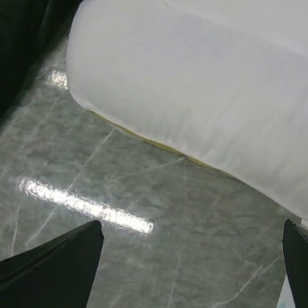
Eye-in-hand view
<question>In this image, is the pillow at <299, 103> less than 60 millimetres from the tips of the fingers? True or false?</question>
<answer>false</answer>
